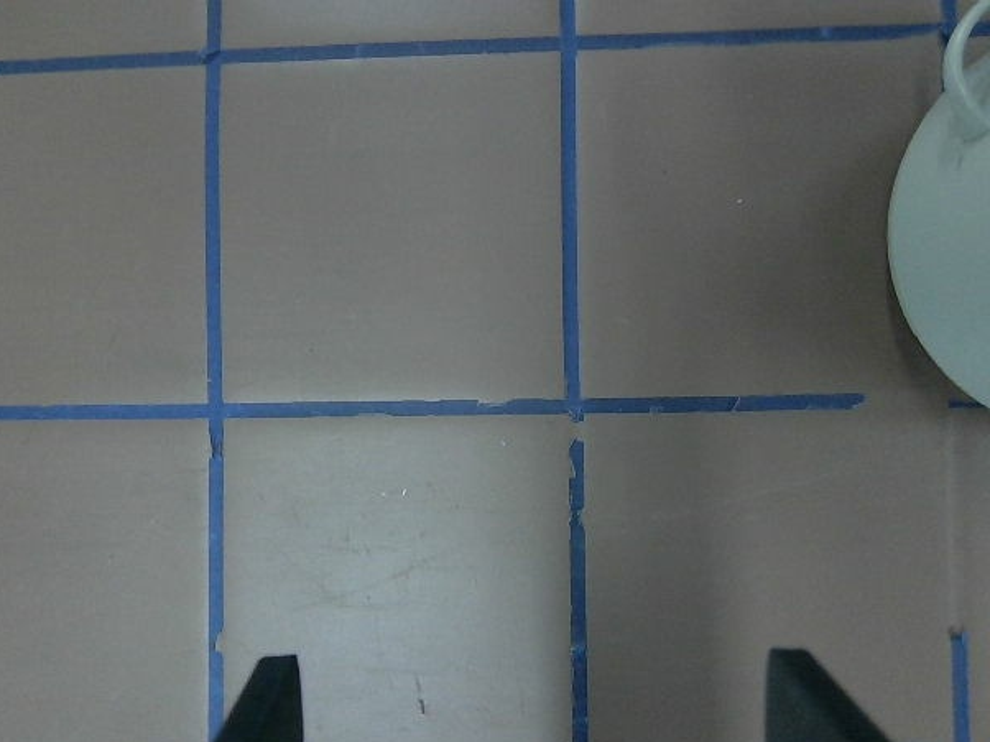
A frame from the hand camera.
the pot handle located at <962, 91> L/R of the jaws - Right
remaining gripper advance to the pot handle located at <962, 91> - 11.6in
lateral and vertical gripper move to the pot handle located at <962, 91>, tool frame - Right 10.7in and up 8.0in
